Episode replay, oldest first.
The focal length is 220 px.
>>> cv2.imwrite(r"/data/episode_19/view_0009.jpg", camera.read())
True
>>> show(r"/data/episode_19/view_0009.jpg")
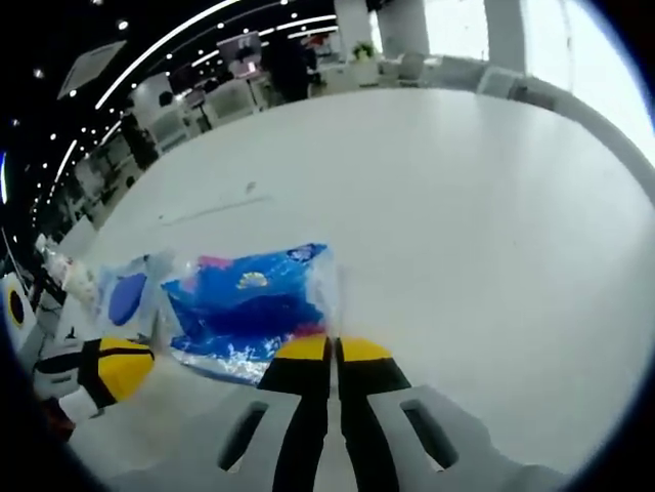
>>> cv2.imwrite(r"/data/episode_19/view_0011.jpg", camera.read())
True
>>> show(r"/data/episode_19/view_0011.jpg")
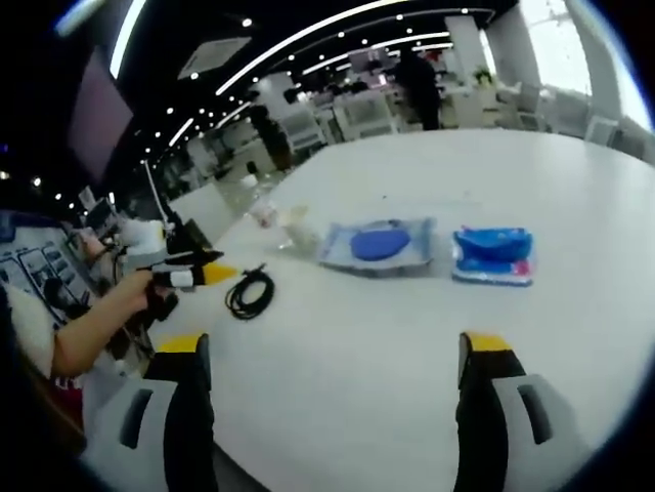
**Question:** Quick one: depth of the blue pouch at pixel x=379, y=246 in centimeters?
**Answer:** 35.8cm.

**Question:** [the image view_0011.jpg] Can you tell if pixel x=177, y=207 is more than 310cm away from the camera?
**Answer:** No.

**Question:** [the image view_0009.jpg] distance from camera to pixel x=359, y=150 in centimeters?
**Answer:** 29.8cm.

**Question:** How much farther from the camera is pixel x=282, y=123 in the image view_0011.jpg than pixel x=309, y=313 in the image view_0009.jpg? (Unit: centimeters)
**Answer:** 252.4cm.

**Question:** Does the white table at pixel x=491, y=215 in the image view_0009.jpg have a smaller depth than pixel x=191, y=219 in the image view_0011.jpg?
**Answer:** Yes.

